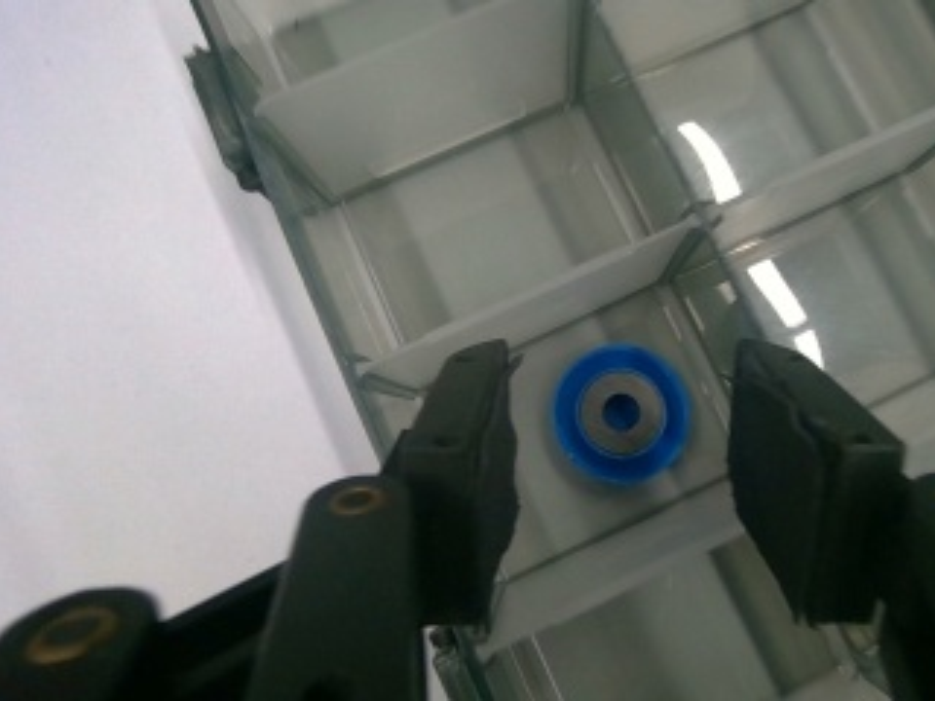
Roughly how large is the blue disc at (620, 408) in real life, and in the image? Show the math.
Physical span ≈ 2.8 cm
Endpoints: (620, 346), (620, 483)
Span in pixels = 483 − 346 = 137 px
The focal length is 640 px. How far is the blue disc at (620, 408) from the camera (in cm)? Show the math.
Distance = focal length × physical span / span in pixels = 640 × 2.8 / 137 = 13.1 cm
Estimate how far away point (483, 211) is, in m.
0.149
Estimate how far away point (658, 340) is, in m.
0.145
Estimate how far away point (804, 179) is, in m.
0.111
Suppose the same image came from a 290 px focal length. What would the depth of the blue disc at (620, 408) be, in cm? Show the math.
Distance = focal length × physical span / span in pixels = 290 × 2.8 / 137 = 5.9 cm
